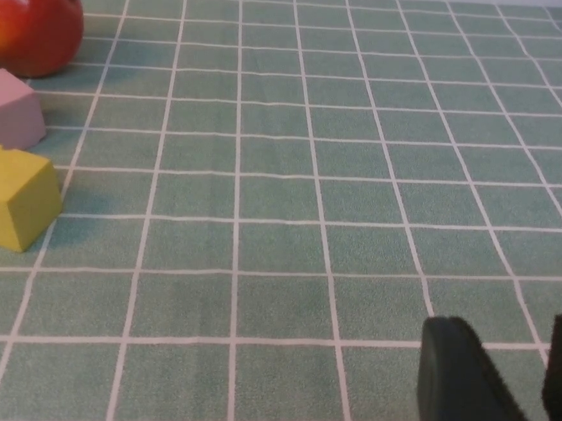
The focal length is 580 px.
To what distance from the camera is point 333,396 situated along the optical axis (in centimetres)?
24.5

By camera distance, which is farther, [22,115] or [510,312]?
[22,115]

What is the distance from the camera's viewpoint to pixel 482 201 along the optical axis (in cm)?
34.5

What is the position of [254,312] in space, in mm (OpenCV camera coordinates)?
(-13, 48, 273)

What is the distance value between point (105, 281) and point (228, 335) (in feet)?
0.22

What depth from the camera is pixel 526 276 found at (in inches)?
11.96

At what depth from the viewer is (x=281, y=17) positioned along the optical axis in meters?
0.51

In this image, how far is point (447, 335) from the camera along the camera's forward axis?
0.10 meters

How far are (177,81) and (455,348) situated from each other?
35.6cm

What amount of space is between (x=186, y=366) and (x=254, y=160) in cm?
14.8

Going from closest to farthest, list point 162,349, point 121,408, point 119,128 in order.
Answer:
point 121,408 < point 162,349 < point 119,128

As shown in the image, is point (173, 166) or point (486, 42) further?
point (486, 42)

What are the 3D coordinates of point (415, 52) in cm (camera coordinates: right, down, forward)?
(10.8, -12.7, 47.5)

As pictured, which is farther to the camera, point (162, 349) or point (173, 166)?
point (173, 166)

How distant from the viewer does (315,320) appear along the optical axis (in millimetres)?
272

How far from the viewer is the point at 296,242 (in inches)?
12.19

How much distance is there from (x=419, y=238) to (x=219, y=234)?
10.8 centimetres

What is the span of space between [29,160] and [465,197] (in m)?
0.24

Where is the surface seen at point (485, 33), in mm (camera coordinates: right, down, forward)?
(177, -154, 510)

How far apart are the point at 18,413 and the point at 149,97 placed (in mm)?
233

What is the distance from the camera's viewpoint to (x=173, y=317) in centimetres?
26.8

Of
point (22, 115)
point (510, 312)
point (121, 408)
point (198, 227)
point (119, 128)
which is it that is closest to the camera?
point (121, 408)

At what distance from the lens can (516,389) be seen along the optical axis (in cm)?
25.4
